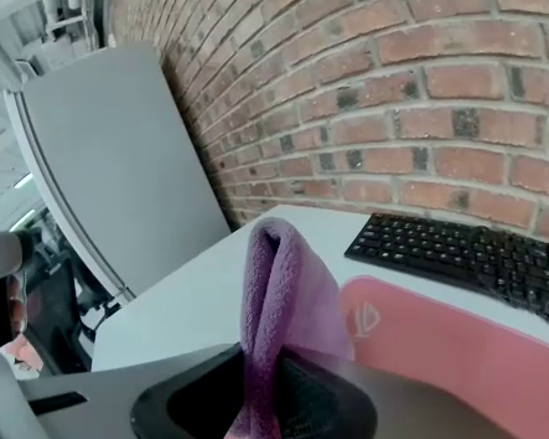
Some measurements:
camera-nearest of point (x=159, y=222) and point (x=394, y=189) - point (x=394, y=189)
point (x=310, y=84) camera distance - 0.340 m
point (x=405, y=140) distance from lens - 0.272 m
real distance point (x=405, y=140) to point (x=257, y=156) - 0.401 m
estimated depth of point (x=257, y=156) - 0.567 m
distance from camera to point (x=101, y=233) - 0.481 m
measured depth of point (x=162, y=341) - 0.221 m
